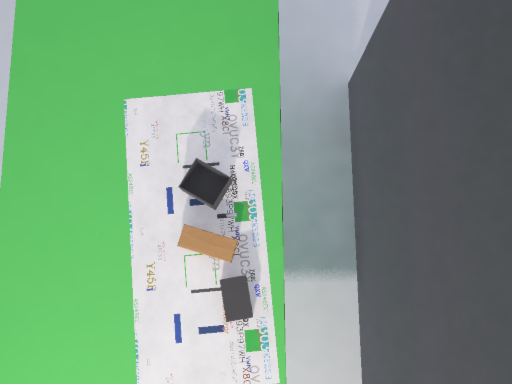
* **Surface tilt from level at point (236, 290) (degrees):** 0
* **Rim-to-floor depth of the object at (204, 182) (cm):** 5.1
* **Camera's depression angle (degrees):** 81
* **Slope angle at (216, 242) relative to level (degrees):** 0
